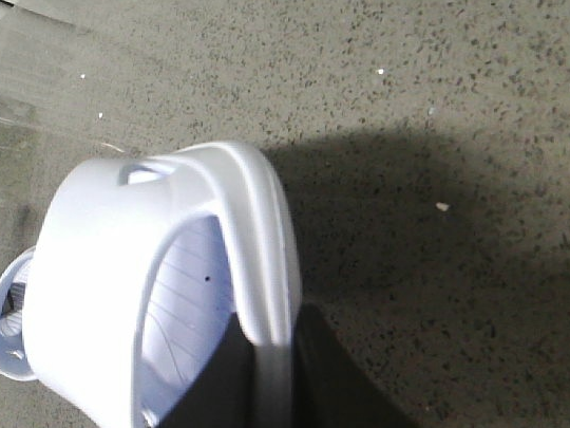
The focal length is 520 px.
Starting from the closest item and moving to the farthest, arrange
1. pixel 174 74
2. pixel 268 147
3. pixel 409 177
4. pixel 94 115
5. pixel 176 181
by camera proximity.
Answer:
pixel 176 181, pixel 409 177, pixel 268 147, pixel 174 74, pixel 94 115

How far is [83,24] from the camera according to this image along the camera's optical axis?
1.768 feet

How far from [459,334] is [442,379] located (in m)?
0.016

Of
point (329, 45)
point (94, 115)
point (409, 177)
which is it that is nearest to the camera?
point (409, 177)

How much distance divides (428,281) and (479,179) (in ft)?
0.126

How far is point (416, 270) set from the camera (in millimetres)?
183

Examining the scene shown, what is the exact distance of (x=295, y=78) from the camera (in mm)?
254

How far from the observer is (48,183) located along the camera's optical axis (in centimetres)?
53.5

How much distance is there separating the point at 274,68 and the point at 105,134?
0.224m

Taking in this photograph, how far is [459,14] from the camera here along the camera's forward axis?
18.9 cm

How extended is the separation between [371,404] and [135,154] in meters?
0.337

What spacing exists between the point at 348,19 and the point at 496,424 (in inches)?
6.74

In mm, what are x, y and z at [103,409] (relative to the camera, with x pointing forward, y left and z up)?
(135, 47, -51)

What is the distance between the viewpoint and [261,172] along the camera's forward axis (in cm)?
11.8

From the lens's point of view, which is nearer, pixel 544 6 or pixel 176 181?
pixel 176 181

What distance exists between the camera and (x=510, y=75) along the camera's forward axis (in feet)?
0.558

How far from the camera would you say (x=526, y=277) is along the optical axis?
15.5 centimetres

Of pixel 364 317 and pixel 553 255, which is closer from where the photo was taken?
pixel 553 255

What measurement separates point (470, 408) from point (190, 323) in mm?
91

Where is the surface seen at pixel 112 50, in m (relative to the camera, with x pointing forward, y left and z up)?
(0.458, 0.154, 0.146)

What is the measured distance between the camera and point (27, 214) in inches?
22.56

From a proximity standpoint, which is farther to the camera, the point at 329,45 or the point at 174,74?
the point at 174,74

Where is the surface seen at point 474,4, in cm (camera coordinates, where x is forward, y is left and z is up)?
(18.5, -6.7, 7.4)
